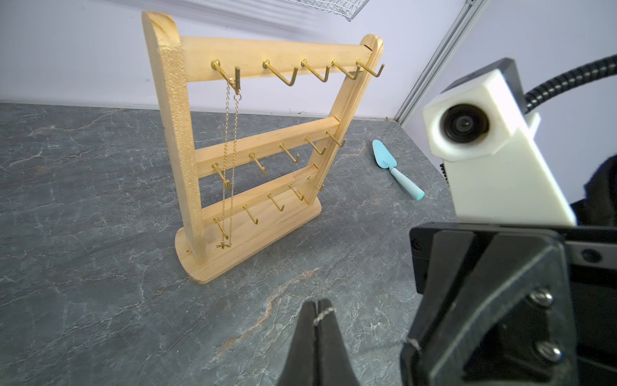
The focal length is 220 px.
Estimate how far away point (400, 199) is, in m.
0.542
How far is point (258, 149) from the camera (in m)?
0.235
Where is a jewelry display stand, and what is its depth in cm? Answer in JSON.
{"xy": [267, 47], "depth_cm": 16.8}
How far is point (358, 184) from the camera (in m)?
0.526
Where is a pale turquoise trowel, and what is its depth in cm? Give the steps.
Location: (397, 174)
Opposite edges: (372, 145), (419, 200)
Size in pixels = sqrt((419 - 372)^2 + (200 - 145)^2) = 72 px
True size ≈ 18.7 cm
Distance = focal length * true size / size in pixels = 220 * 18.7 / 72 = 57.1 cm
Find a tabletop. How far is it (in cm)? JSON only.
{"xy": [83, 200], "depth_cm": 31.8}
